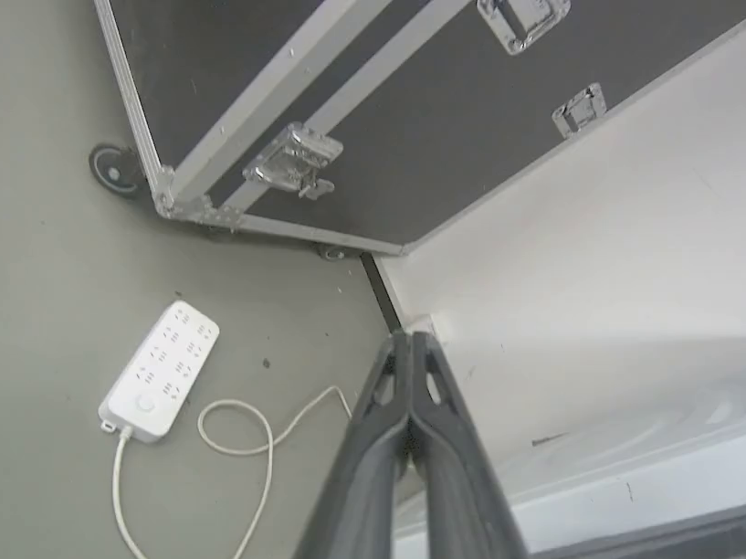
**To grasp the white power strip at pixel (141, 405), what opening width is needed? (Unit: cm)**
9.8 cm.

**how far away is the white power strip at pixel (141, 405) from the camera in this shot
(Unit: cm)**
64.4 cm.

